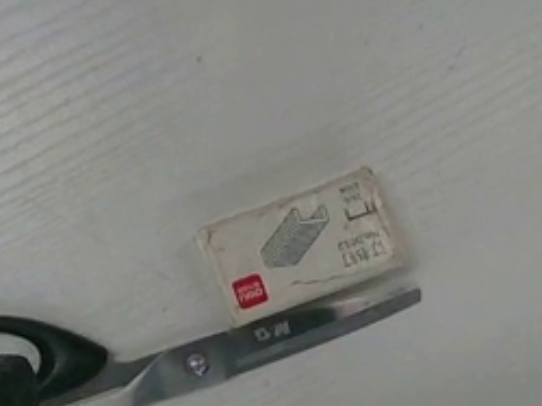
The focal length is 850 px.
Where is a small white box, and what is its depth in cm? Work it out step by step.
Location: (285, 255)
Opposite edges: (217, 279), (386, 217)
Span in the image = √((386 − 217)² + (279 − 217)²) = 180 px
Real span ≈ 5.2 cm
Depth = focal length × real span ÷ span in the image = 850 × 5.2 ÷ 180 = 24.6 cm
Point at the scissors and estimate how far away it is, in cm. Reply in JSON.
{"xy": [76, 370], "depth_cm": 24.3}
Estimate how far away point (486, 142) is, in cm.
26.7
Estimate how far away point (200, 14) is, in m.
0.254
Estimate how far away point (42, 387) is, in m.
0.242
